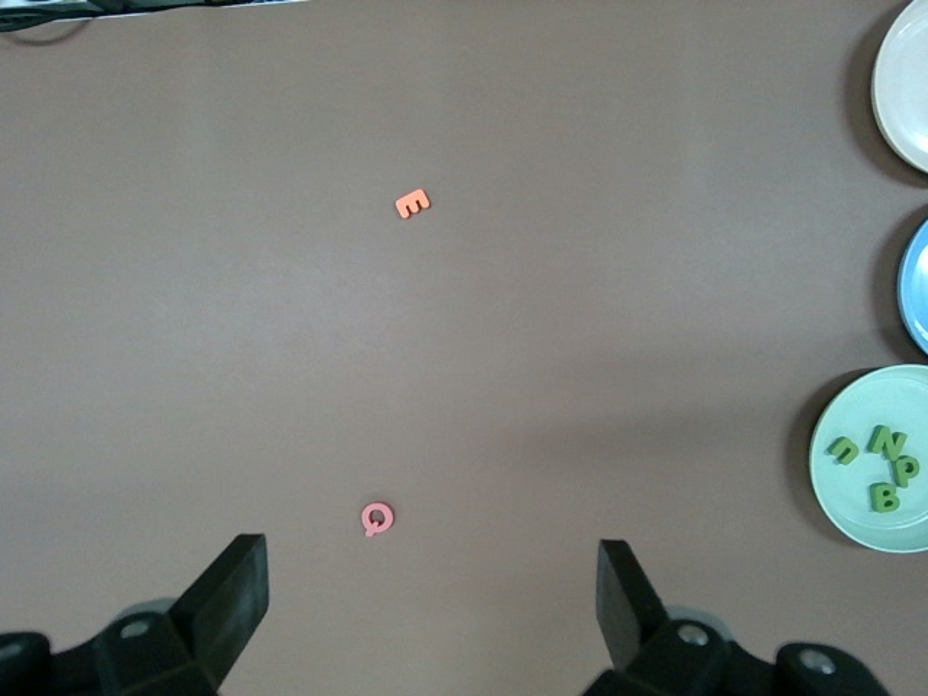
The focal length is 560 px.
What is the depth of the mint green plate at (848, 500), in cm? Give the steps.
True size ≈ 18.1 cm
Edges: (867, 374), (867, 547)
Apparent size = 547 − 374 = 173 px
Depth = focal length × true size ÷ apparent size = 560 × 18.1 ÷ 173 = 58.6 cm
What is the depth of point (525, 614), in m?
0.611
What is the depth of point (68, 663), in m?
0.102
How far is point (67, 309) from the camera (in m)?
0.593
